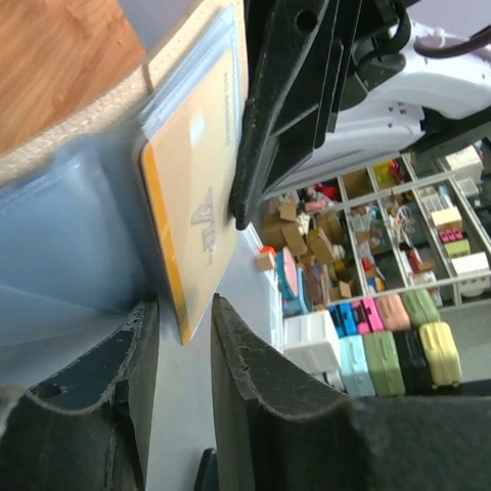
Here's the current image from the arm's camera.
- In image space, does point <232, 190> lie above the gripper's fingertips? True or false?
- True.
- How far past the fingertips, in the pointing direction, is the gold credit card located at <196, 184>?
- Looks like 21 mm.
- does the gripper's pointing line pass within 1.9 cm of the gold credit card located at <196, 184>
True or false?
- False.
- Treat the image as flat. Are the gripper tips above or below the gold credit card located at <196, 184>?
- In the image, the gripper tips are below the gold credit card located at <196, 184>.
